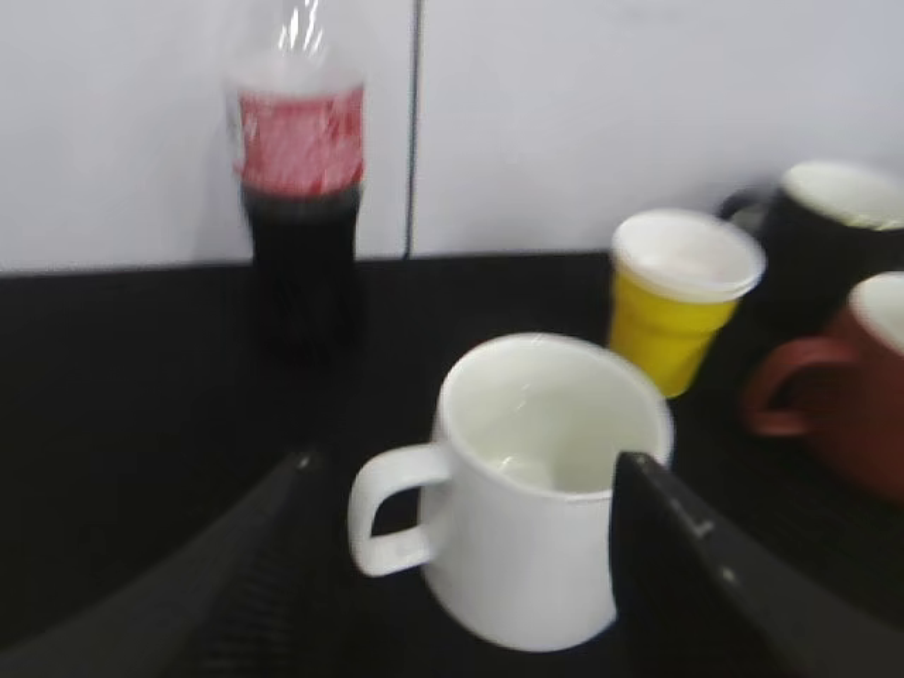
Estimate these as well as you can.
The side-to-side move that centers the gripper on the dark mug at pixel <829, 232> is 20.9 centimetres right.
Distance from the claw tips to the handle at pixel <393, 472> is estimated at 11.0 centimetres.
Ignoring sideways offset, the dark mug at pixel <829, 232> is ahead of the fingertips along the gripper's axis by 28.9 centimetres.
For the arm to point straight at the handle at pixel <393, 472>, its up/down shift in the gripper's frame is 5.3 centimetres down.
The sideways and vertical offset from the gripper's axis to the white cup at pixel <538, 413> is 3.2 centimetres right and 6.5 centimetres down.
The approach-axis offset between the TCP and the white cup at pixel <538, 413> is 15.5 centimetres.
